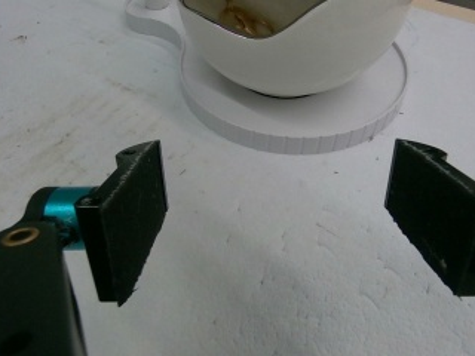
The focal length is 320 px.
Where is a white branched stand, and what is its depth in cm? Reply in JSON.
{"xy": [321, 122], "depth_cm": 20.1}
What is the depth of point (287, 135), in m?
0.194
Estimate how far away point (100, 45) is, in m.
0.277
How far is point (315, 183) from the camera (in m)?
0.187
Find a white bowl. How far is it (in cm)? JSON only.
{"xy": [310, 40], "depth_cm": 15.1}
